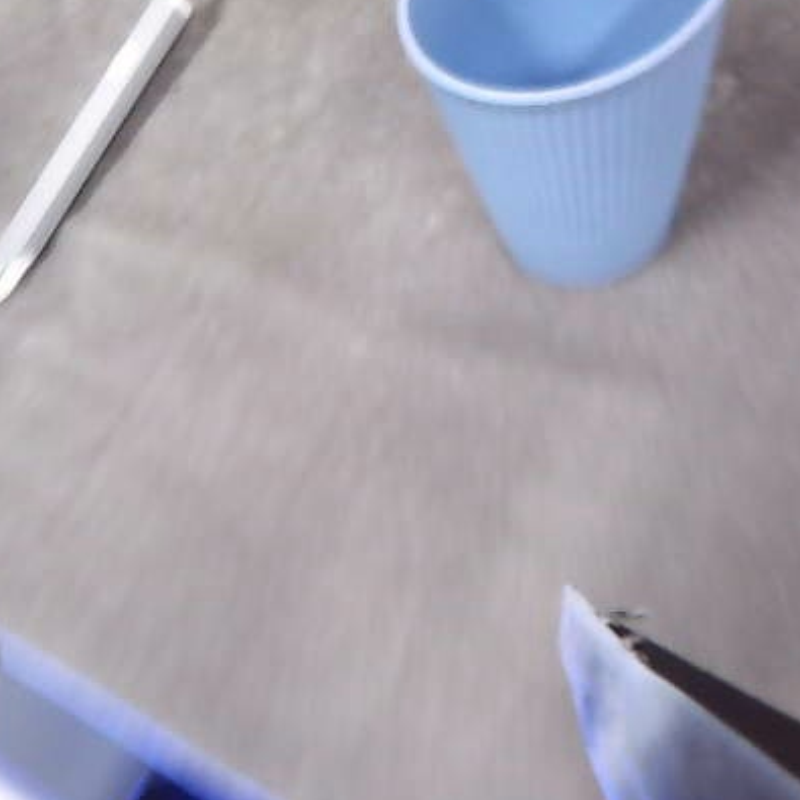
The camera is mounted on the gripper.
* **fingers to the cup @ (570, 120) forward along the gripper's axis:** 4.7 inches.
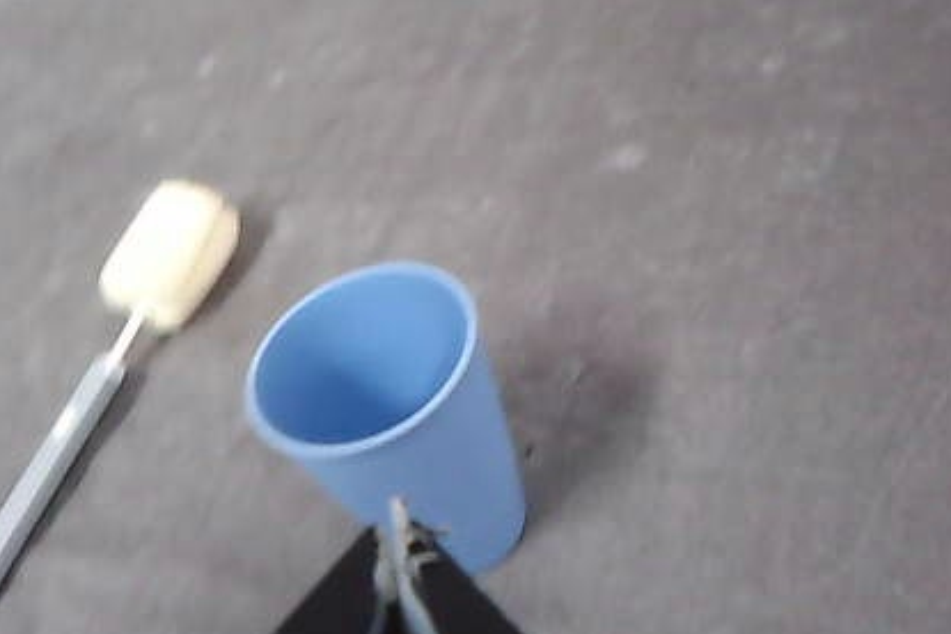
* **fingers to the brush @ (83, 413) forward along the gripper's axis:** 14.3 inches.
